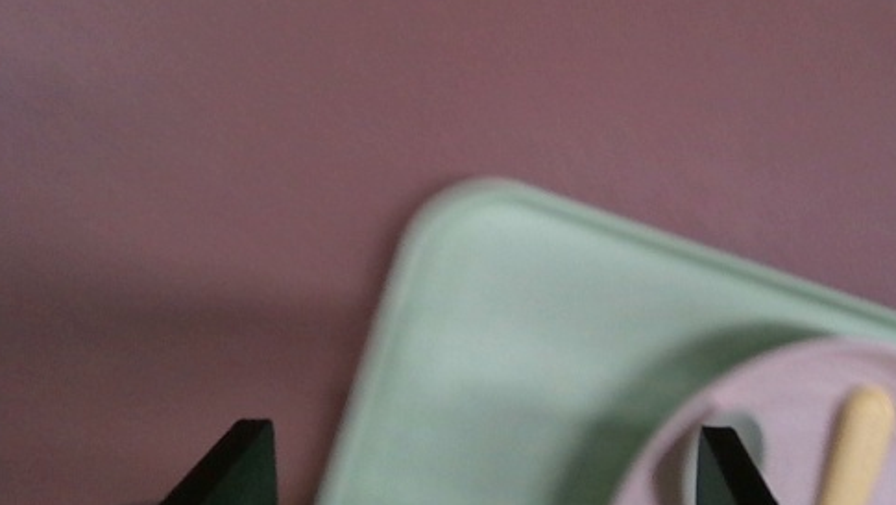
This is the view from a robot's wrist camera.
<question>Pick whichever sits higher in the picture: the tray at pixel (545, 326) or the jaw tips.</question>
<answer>the tray at pixel (545, 326)</answer>
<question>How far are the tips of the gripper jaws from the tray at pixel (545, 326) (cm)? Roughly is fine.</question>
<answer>10 centimeters</answer>
